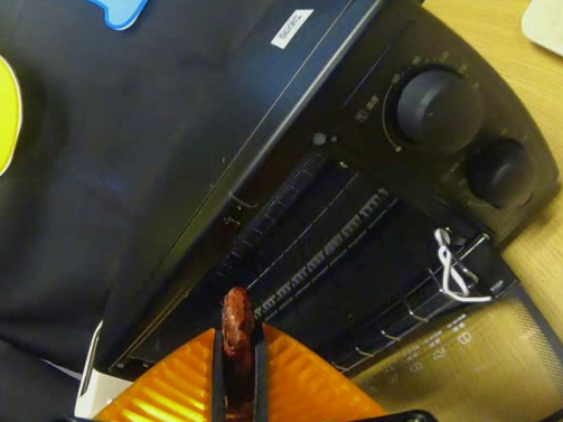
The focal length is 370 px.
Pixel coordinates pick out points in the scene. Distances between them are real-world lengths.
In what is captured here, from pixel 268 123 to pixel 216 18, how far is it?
403mm

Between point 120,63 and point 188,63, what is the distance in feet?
0.343

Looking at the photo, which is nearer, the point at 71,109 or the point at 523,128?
the point at 523,128

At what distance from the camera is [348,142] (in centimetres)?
14.1

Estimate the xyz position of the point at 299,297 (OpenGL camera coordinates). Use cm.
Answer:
(1.8, -9.2, -33.1)

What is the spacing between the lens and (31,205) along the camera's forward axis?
555 millimetres

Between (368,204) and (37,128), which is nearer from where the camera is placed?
(368,204)

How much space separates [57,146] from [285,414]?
0.598m

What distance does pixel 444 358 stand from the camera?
19.8 cm

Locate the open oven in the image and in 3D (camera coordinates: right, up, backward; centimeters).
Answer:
(365, 140), at (3.5, 3.2, -14.2)

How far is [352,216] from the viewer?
30.5cm

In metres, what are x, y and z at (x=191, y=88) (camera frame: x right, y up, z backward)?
(-0.131, 0.207, -0.500)

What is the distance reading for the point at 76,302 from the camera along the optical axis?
694 mm

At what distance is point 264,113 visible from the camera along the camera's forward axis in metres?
0.152

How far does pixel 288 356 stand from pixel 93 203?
60.0cm

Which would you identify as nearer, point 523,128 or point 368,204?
point 523,128

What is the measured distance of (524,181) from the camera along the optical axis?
0.527ft

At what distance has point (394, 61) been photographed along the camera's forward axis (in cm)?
12.1
